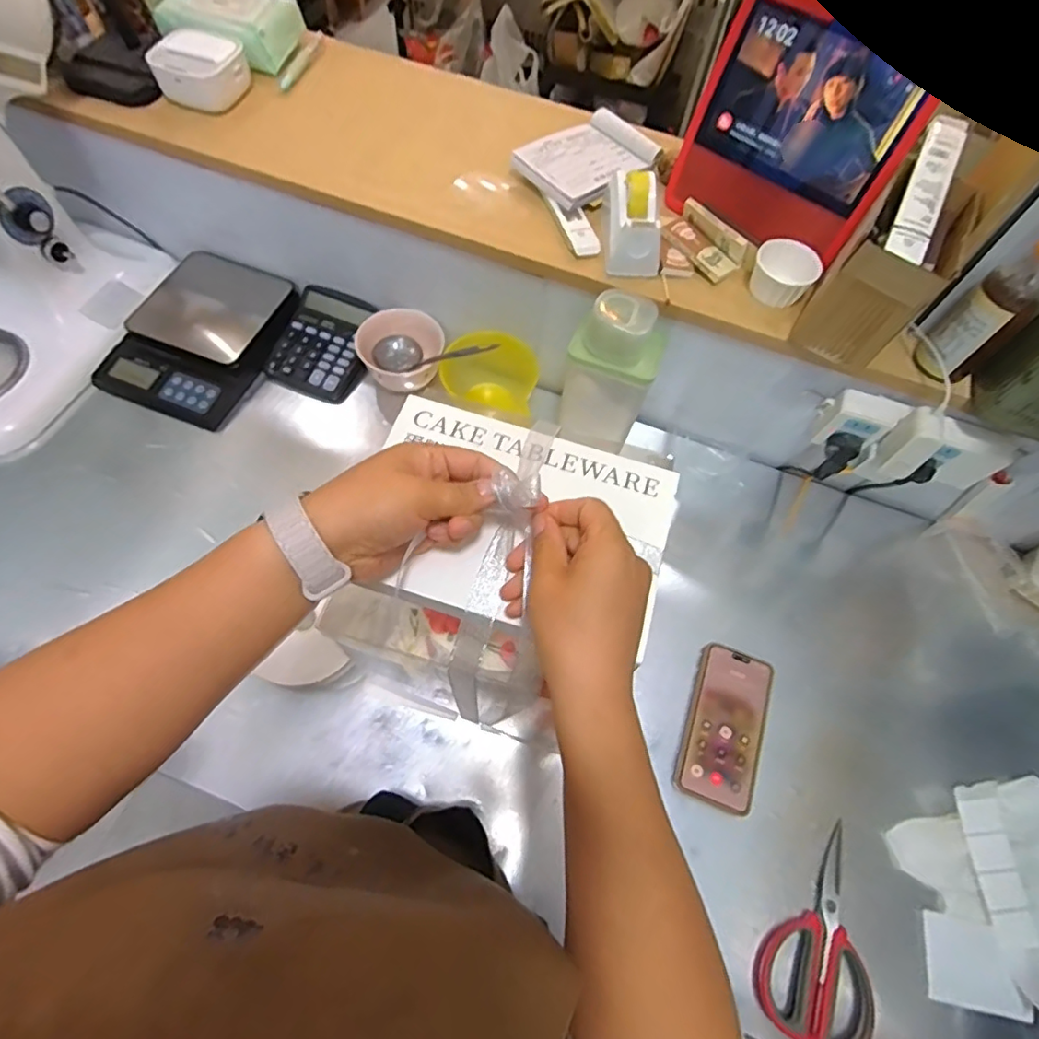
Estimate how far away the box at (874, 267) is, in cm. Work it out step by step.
Endpoints: (966, 121), (806, 353)
Actual size ≈ 27.6 cm
Size in the image = √((966 − 806)² + (353 − 121)²) = 282 px
Focal length ≈ 560 px
Depth = focal length × actual size / size in the image = 560 × 27.6 / 282 = 54.8 cm
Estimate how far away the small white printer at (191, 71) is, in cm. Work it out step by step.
Endpoints: (150, 71), (250, 71)
Actual size ≈ 12.1 cm
Size in the image = 250 − 150 = 100 px
Depth = focal length × actual size / size in the image = 560 × 12.1 / 100 = 67.8 cm
